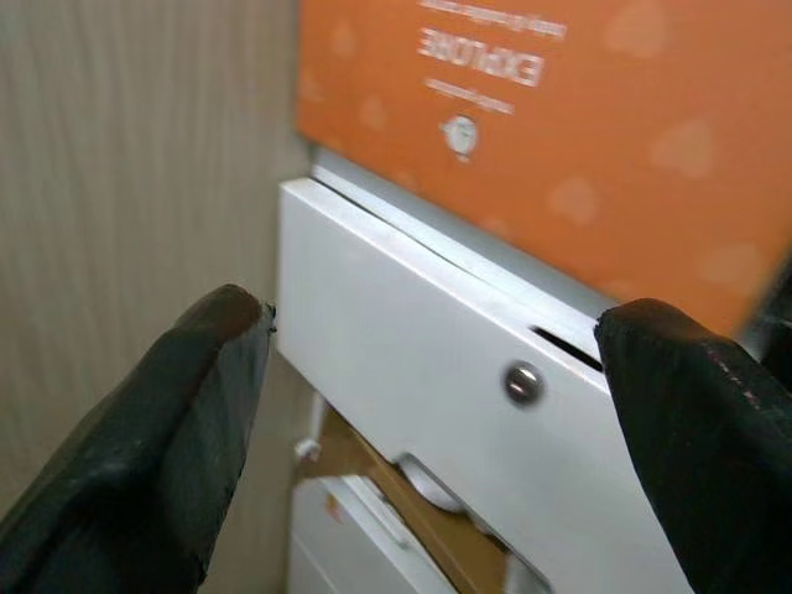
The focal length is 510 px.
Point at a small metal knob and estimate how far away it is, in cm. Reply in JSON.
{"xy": [524, 384], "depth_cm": 22.8}
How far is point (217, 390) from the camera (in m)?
0.070
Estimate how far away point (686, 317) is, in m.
0.083
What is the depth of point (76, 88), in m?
0.239
